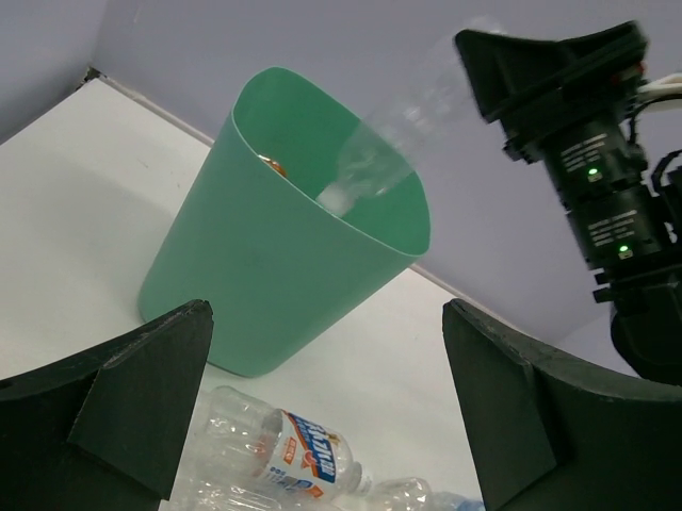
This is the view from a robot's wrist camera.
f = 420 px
I need to know: is the spot at pixel (35, 187) over 20 centimeters from the camera? -> yes
Checking: how far is the spot at pixel (150, 368) from my camera right now in cm? -> roughly 10.3 centimeters
The spot at pixel (1, 342) or the spot at pixel (119, 274), which one's closer? -> the spot at pixel (1, 342)
how far is it the spot at pixel (150, 368) to the spot at pixel (35, 187)
(in cm) -> roughly 47.9 centimeters
Depth to the spot at pixel (114, 388), please. (in cm) -> roughly 8.7 centimeters
If you stretched a string from the spot at pixel (1, 342) straight to the spot at pixel (114, 388), how long would it be in cm? -> roughly 36.2 centimeters
How far is it from the spot at pixel (119, 274) over to the spot at pixel (282, 264) in cm? -> roughly 23.3 centimeters
